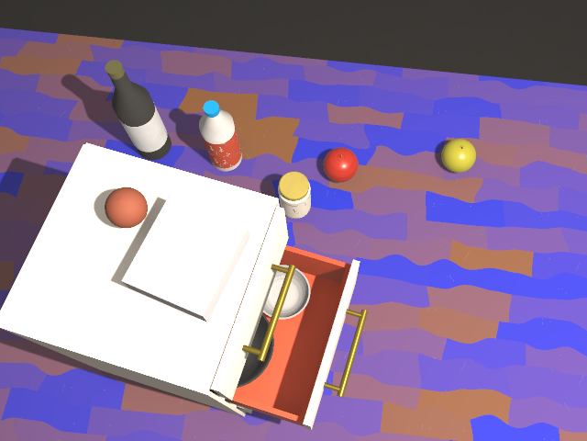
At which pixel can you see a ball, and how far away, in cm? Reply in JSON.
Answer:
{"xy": [126, 208], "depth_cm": 86.3}

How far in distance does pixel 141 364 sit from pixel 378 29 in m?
1.957

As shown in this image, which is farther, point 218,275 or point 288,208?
point 288,208

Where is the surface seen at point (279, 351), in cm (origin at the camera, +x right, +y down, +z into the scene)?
(-2.5, 23.0, 111.8)

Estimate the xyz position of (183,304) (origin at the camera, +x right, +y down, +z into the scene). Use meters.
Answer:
(-0.141, 0.108, 0.826)

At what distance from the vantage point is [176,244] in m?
0.856

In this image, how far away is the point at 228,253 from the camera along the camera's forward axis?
2.784 feet

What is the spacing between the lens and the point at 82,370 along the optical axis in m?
1.272

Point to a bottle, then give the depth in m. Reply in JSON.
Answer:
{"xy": [138, 114], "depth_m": 1.255}

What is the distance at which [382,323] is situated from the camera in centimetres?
127.9

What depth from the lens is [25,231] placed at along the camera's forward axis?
1.382 m

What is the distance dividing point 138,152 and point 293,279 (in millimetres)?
501

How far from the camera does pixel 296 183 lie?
4.186 ft

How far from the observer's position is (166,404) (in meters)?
1.241

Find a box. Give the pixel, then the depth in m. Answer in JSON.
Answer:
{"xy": [187, 258], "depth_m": 0.848}

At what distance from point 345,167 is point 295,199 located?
142 millimetres

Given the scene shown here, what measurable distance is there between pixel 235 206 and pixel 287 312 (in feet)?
0.965

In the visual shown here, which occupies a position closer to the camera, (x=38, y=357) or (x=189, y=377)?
(x=189, y=377)

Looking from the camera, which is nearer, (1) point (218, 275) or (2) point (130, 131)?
(1) point (218, 275)

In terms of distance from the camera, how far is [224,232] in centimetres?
85.9
